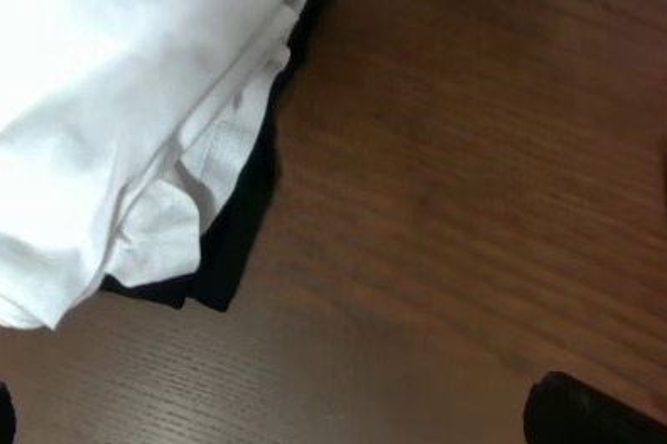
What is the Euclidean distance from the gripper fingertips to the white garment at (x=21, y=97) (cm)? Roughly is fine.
Roughly 18 cm

